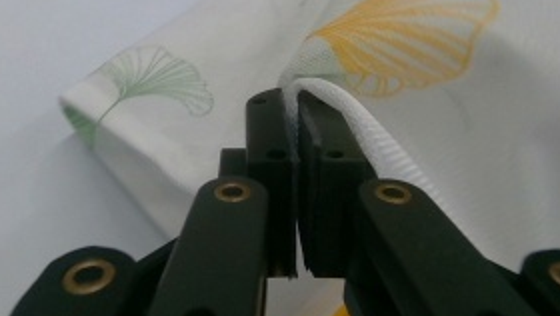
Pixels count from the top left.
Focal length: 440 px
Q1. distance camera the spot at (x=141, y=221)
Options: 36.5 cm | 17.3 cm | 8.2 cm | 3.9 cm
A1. 17.3 cm

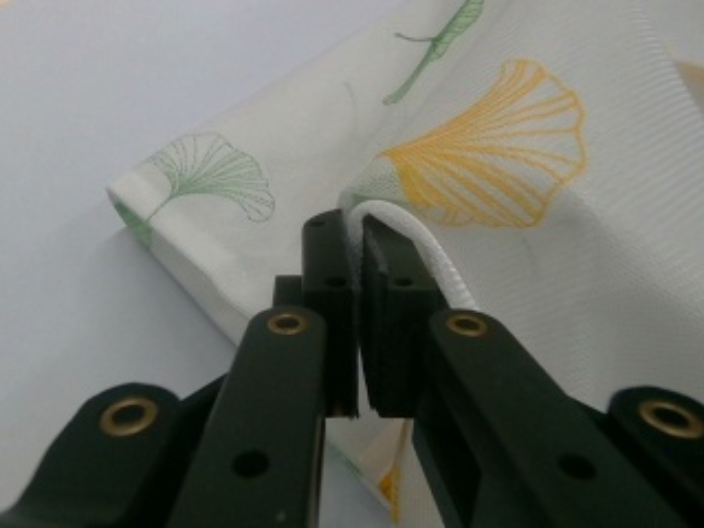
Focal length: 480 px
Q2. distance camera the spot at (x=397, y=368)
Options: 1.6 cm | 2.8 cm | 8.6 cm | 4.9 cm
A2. 8.6 cm

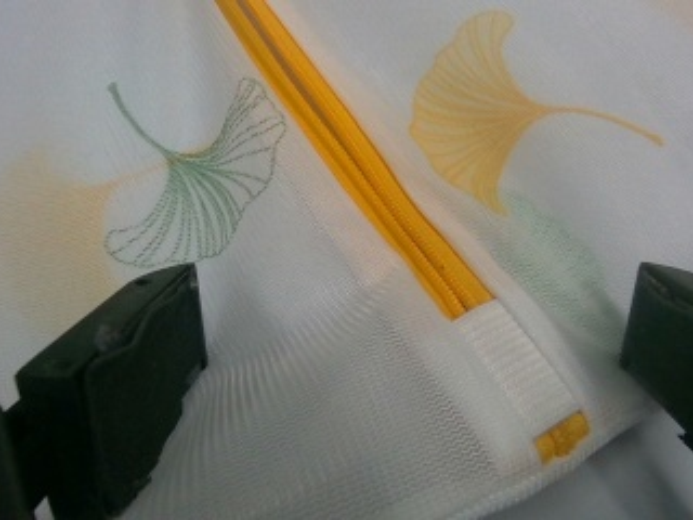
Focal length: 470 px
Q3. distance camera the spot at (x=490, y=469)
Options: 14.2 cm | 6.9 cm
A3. 6.9 cm

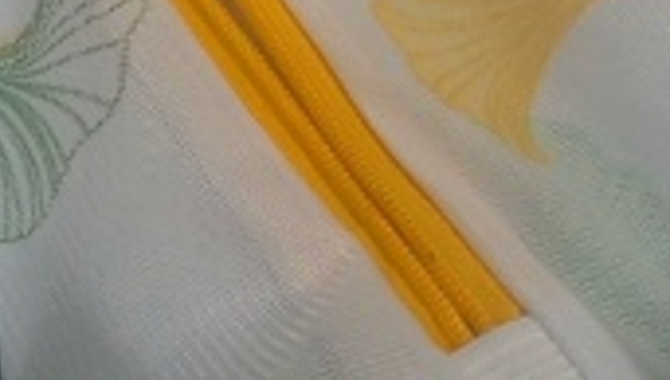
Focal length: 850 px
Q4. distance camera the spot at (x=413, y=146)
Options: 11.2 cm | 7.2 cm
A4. 11.2 cm

